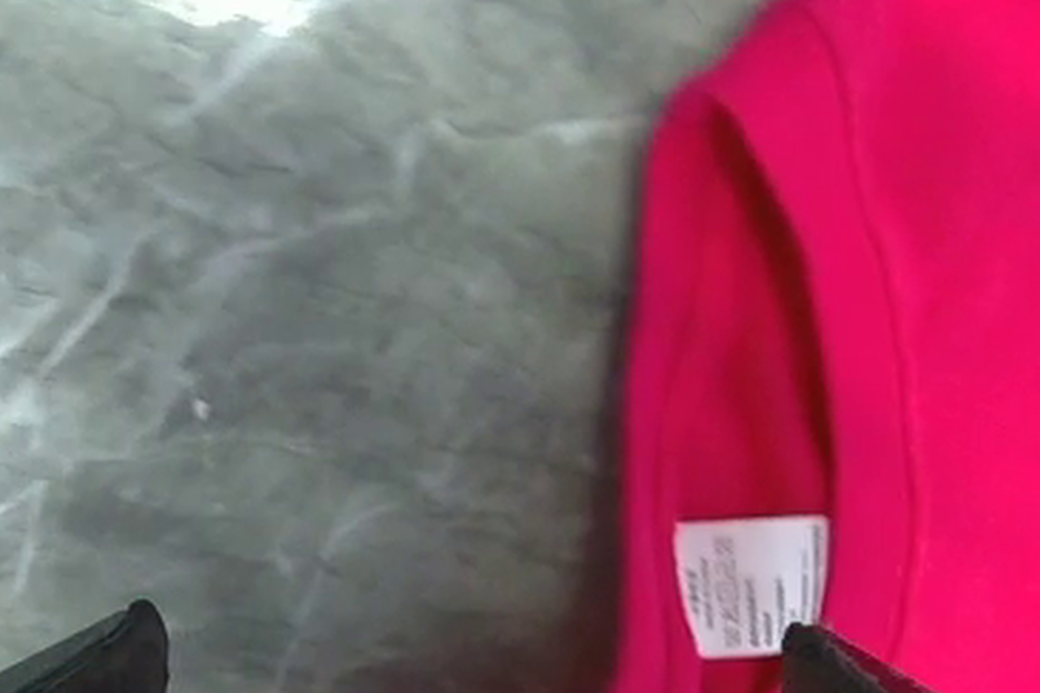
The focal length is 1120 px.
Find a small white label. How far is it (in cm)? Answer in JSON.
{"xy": [754, 575], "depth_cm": 20.6}
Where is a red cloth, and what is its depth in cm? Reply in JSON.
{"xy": [1032, 282], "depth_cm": 21.4}
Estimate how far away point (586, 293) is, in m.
0.191
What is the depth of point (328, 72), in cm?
16.9
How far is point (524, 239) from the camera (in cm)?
18.5
